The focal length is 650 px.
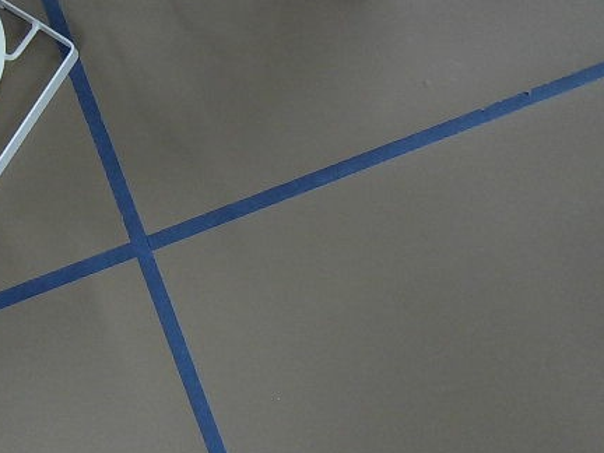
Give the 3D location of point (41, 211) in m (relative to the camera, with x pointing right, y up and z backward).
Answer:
(-0.159, 0.009, -0.386)

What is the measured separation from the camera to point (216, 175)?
40.2 centimetres

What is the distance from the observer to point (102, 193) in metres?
0.39

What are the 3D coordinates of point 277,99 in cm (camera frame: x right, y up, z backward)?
(-1.6, 8.0, -41.0)

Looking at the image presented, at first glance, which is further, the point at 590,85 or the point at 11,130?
the point at 590,85

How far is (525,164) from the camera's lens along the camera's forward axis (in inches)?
16.88

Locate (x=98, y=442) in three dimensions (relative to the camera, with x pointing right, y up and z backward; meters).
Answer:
(-0.120, -0.128, -0.383)

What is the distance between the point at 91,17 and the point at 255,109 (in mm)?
119

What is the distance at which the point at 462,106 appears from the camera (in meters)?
0.43

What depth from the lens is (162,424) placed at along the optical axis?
389 millimetres

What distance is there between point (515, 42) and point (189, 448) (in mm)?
329

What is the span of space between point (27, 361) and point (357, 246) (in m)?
0.21

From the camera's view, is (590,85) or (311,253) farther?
(590,85)

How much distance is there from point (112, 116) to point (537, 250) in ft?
0.92

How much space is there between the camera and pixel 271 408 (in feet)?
1.30

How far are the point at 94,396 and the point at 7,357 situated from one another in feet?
0.19

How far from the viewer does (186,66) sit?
0.40 metres

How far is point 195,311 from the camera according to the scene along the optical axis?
1.297 feet

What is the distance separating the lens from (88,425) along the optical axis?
15.06 inches

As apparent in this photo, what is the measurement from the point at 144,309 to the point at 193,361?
0.04 metres

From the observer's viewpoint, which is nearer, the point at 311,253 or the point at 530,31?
the point at 311,253
